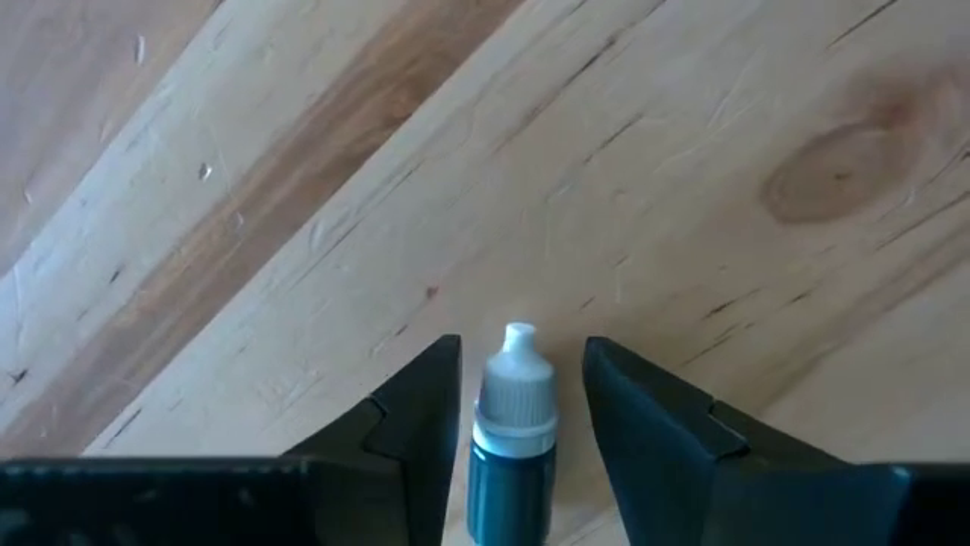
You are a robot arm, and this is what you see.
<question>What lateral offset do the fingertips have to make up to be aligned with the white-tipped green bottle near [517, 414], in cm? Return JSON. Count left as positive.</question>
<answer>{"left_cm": 0.4}</answer>
